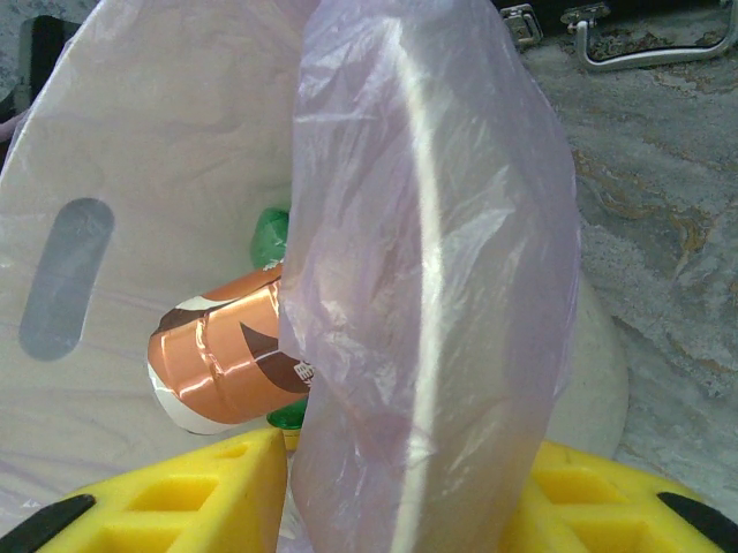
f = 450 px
Please verify whether the lens is less than 12 centimeters from the spot at column 258, row 219.
No

depth of the spot at column 67, row 105
20.2 centimeters

Which is farther out, the spot at column 180, row 387 or the spot at column 70, row 154?
The spot at column 70, row 154

